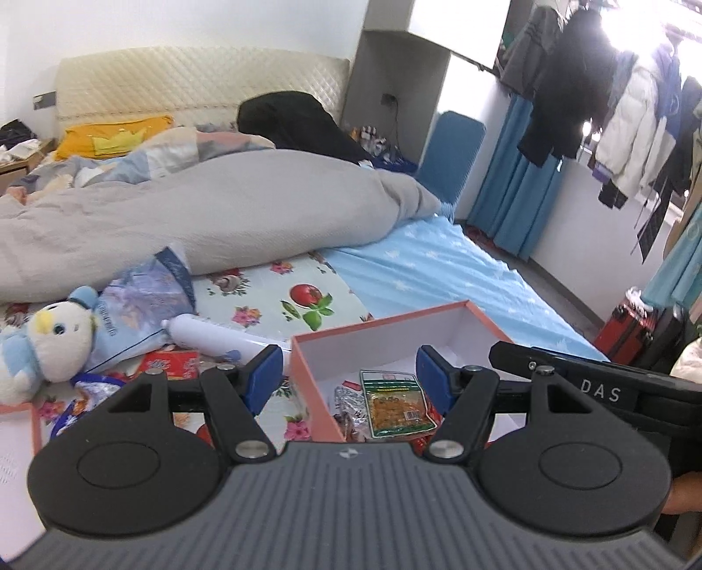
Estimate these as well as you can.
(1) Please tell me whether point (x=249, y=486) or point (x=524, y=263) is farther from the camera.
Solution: point (x=524, y=263)
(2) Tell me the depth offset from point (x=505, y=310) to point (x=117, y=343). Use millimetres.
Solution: -363
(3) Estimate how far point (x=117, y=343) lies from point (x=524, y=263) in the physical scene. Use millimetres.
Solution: 2612
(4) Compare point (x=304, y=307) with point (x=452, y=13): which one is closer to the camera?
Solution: point (x=304, y=307)
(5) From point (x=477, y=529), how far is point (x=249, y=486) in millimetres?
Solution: 40
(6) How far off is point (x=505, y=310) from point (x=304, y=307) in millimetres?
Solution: 512
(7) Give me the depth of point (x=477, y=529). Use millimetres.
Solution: 37
